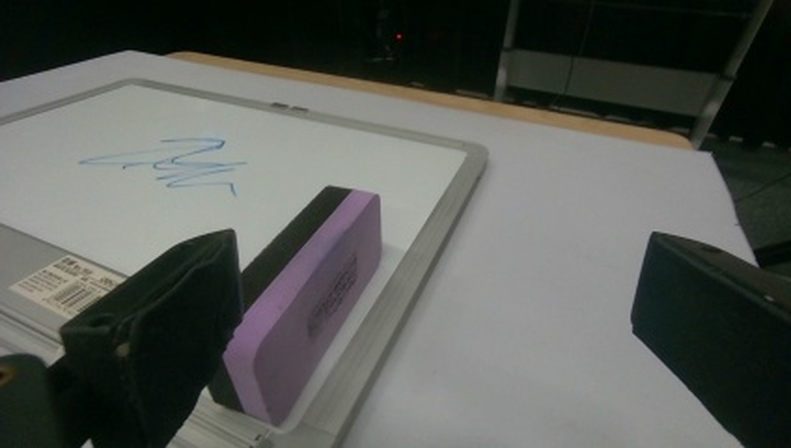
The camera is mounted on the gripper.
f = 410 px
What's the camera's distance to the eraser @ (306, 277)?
That's 16 cm.
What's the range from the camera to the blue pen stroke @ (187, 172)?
32 cm or so.
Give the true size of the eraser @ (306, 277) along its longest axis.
Somewhere around 11 cm.
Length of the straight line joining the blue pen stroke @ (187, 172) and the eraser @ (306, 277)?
~21 cm
